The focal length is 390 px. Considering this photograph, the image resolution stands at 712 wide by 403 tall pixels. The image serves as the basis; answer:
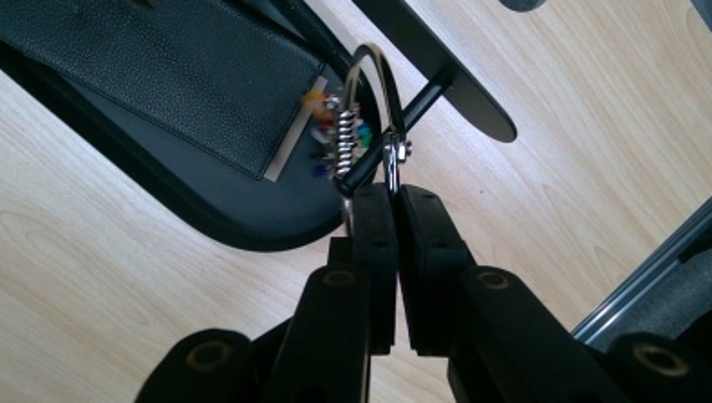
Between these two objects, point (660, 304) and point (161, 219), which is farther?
point (660, 304)

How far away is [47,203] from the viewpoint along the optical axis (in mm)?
274

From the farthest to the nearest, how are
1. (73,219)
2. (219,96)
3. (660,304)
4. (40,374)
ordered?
(660,304) → (40,374) → (73,219) → (219,96)

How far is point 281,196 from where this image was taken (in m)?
0.29

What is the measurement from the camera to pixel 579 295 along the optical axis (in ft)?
1.10

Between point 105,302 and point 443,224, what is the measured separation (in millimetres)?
299

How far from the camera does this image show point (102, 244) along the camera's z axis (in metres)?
0.28

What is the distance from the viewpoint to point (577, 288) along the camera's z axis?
0.33m

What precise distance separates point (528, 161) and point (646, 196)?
0.11 m

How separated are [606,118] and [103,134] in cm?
37.1

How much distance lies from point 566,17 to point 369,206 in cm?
27.6

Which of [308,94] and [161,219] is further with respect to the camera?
[161,219]

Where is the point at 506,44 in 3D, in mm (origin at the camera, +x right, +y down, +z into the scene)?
(111, -115, 286)

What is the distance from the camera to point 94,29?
235 millimetres

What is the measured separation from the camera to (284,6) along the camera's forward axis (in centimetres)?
25.8

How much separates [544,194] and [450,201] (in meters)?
0.08

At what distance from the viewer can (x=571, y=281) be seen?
13.09 inches

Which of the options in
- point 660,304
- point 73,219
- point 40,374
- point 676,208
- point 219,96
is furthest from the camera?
point 660,304

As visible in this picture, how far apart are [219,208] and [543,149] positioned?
25.0 centimetres

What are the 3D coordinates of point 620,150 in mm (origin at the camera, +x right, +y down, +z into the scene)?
(214, -41, 313)

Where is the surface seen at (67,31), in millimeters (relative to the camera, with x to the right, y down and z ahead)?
(-171, -101, 235)

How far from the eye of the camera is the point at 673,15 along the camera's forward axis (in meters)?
0.29
